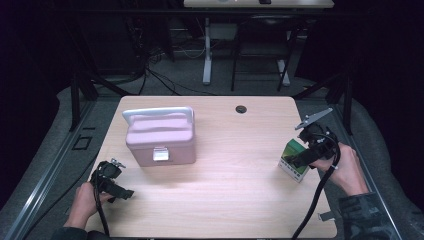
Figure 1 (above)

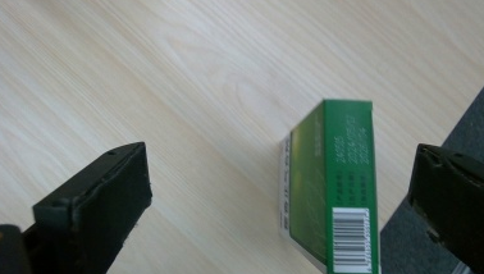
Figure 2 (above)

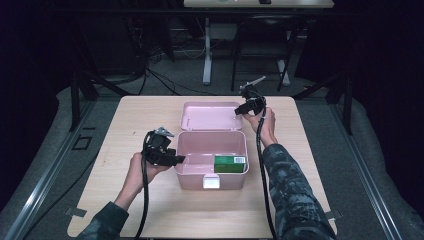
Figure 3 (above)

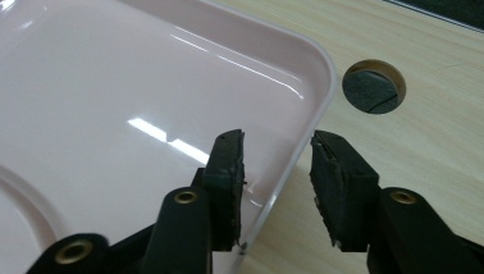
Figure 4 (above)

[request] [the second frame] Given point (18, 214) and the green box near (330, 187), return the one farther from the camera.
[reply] Point (18, 214)
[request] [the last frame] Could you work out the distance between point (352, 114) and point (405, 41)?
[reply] 8.2cm
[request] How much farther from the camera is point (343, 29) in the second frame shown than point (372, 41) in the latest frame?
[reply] 8.5cm
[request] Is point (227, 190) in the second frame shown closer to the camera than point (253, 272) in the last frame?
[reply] No
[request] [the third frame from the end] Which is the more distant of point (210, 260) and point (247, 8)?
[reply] Point (247, 8)
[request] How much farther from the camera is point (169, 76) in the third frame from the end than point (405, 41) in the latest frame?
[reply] 6.5cm
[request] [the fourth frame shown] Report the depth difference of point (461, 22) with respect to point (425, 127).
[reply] 71.6cm
